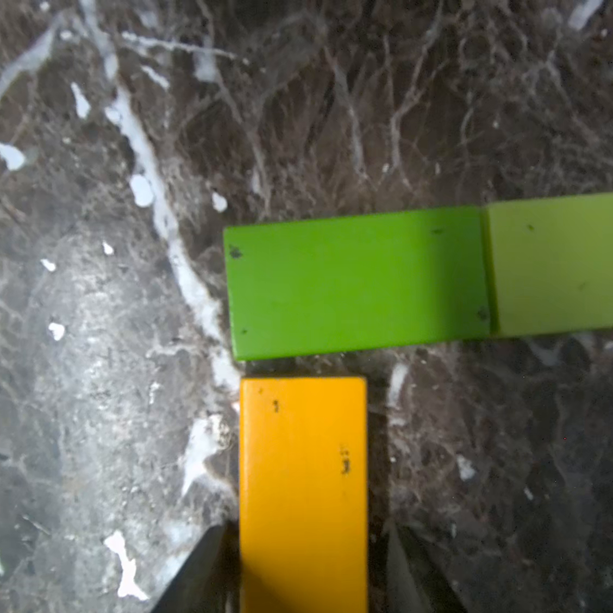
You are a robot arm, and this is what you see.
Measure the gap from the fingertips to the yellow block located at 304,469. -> 1.0 inches.
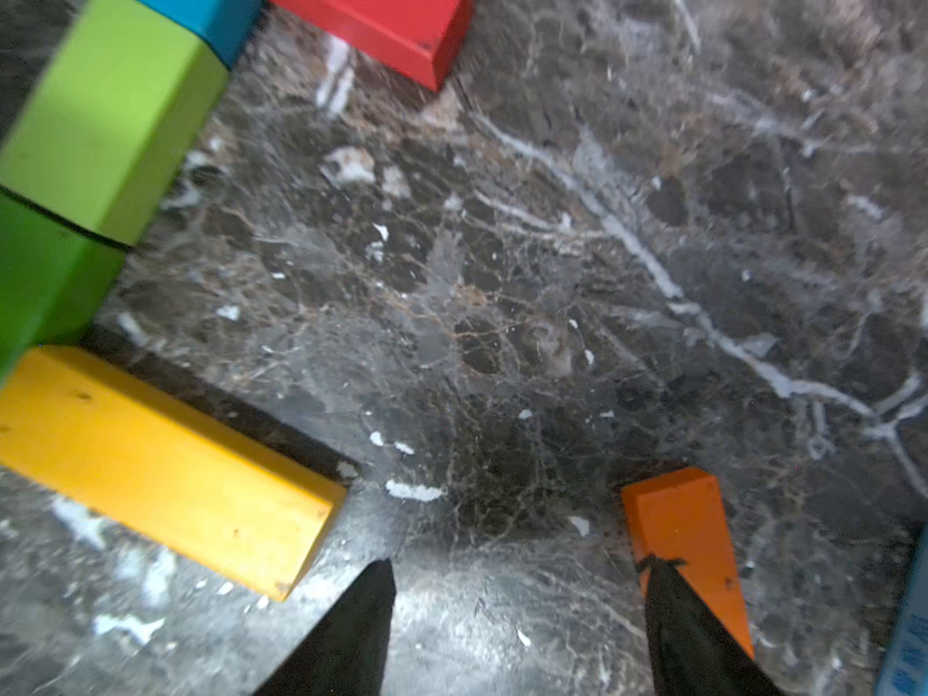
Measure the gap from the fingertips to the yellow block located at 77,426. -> 4.9 inches.
